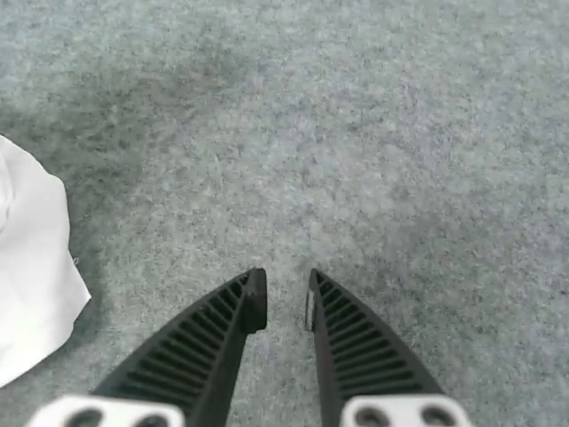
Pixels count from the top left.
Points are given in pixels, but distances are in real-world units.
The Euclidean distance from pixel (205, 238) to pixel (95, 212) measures 2.4 in.
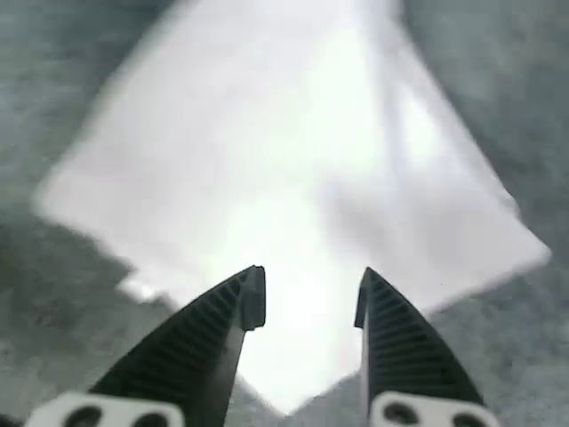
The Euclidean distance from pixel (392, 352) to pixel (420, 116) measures 4.5 in.
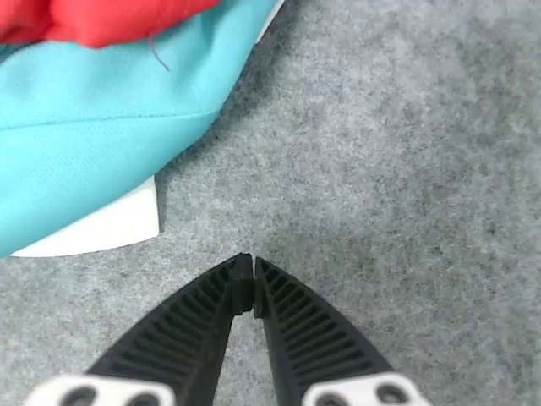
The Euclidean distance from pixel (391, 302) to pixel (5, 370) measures 5.6 in.
